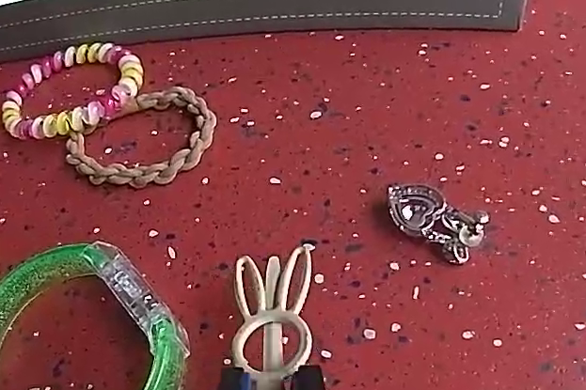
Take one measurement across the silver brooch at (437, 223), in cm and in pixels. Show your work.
Physical size ≈ 3.3 cm
Edge pixels: (386, 197), (480, 245)
Apparent size = √((480 - 386)² + (245 - 197)²) = 106 px
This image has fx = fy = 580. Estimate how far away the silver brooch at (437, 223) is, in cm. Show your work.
Distance from the camera = focal length × physical size / apparent size = 580 × 3.3 / 106 = 18.1 cm
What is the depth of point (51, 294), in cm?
18.9
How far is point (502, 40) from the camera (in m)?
0.22
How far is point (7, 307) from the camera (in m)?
0.18
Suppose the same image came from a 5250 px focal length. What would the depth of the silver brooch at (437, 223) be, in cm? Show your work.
Distance from the camera = focal length × physical size / apparent size = 5250 × 3.3 / 106 = 163.4 cm
